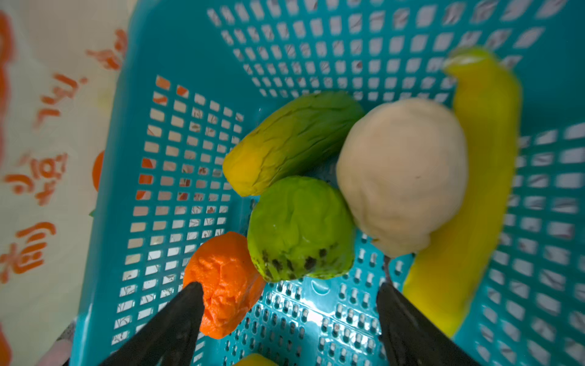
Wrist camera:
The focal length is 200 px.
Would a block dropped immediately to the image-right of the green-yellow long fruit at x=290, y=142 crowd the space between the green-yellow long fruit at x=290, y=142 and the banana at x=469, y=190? yes
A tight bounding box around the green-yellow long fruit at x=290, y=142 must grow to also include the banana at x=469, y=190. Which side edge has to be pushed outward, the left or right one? right
